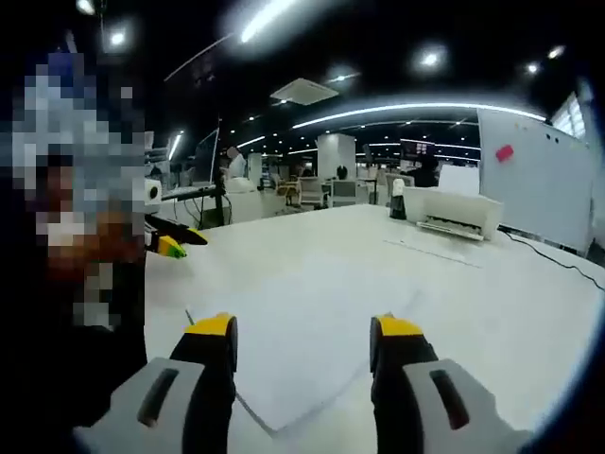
### how far is the point at (230, 253) from the point at (400, 343) in real life
[millimetres] Return JSON.
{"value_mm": 442}

### Depth reading at the point at (230, 253)? [millimetres] Return JSON.
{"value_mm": 454}

### What depth would a depth sensor at the camera report for the point at (340, 61)? [millimetres] Return JSON.
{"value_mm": 2198}

